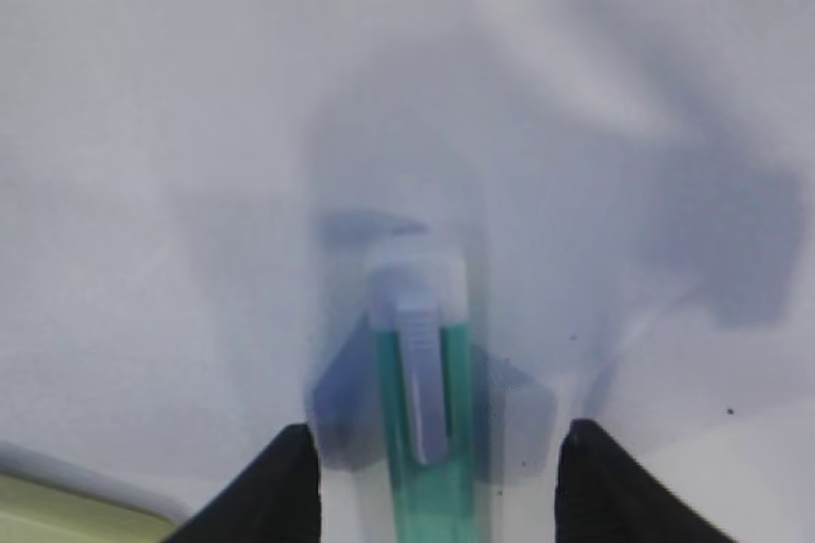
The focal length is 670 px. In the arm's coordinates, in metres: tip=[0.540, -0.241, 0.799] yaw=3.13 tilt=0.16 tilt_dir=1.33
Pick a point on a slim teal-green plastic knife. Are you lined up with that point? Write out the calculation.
Slim teal-green plastic knife: at (434, 478)
Going straight down, the gripper lands at: (433, 442)
Error right in the image ≈ 0.000 m
Error up in the image ≈ -0.001 m
Image right, in the arm's axes = (cos(yaw), sin(yaw)) = (cos(3.13), sin(3.13)) = (-1.000, 0.012)
Image up, in the arm's axes = (-sin(yaw), cos(yaw)) = (-0.012, -1.000)
Move = error right × image right + error up × image up = 0.000 × (-1.000, 0.012) + (-0.001) × (-0.012, -1.000) = (0.000, 0.001) m
Target = tip + move = (0.540, -0.241) + (0.000, 0.001) = (0.540, -0.240) m
Distance to move = √(0.000² + 0.001²) = 0.001 m
Lined up (within 0.02 m)? 0.001 < 0.02, so yes
